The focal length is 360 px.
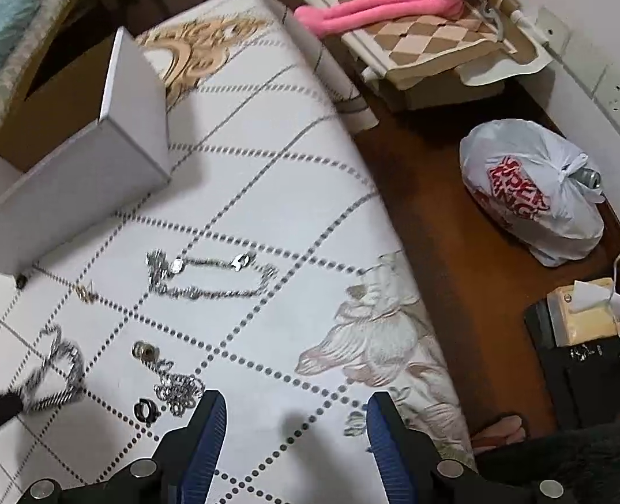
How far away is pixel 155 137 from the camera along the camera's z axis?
0.213m

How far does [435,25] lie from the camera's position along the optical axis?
55.2 cm

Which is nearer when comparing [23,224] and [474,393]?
[23,224]

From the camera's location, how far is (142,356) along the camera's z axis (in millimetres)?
176

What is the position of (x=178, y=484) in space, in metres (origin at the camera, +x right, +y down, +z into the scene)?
(-0.028, 0.048, 0.059)

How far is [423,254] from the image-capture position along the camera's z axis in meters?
0.625

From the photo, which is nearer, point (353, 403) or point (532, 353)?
point (353, 403)

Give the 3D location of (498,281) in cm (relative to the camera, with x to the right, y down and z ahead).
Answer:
(33.9, 4.1, 57.5)

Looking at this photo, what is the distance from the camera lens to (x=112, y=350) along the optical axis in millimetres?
182

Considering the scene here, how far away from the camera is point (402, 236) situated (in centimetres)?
64.7

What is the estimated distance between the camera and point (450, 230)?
63.0 centimetres

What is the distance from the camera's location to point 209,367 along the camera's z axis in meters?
0.166

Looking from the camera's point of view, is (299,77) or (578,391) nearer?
(299,77)

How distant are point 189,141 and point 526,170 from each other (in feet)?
1.495

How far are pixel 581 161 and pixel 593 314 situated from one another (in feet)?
0.793

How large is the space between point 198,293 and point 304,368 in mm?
70

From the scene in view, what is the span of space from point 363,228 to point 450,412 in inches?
3.84

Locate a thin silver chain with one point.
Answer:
(211, 294)
